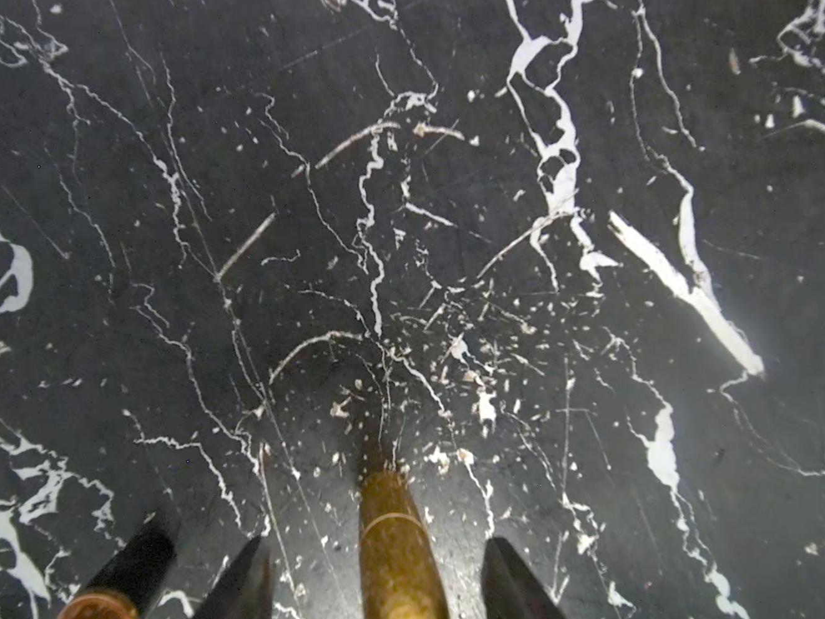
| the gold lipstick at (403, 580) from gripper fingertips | 0.9 cm |
